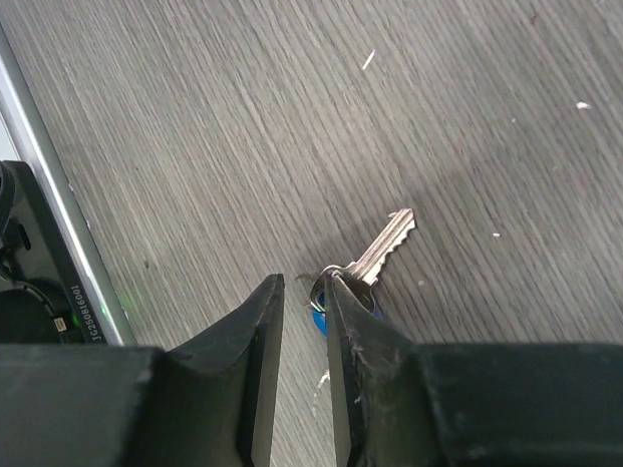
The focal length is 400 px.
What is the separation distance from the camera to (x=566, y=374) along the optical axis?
33 millimetres

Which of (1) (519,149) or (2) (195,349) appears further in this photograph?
(1) (519,149)

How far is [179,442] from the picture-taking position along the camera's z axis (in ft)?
0.148

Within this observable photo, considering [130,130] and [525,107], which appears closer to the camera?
[525,107]

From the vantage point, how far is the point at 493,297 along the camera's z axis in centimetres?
13.3

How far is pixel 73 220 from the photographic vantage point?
8.36 inches

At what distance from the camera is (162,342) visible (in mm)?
198

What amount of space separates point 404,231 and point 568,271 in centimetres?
5.2

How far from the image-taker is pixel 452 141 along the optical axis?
0.437ft

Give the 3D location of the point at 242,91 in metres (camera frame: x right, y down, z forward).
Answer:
(-0.029, -0.059, 0.164)

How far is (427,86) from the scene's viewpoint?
135 millimetres

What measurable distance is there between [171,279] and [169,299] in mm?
10

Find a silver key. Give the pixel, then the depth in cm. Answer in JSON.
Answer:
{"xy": [385, 245], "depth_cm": 14.6}

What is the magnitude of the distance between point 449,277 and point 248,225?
0.276 feet

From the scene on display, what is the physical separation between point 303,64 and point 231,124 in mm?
40

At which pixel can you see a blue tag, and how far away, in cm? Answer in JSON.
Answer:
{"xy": [317, 322], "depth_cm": 16.0}

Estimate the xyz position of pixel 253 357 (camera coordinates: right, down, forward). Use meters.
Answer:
(-0.012, 0.025, 0.079)

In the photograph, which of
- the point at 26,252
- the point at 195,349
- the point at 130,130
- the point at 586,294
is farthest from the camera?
the point at 26,252

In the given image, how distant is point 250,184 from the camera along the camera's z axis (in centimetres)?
16.7
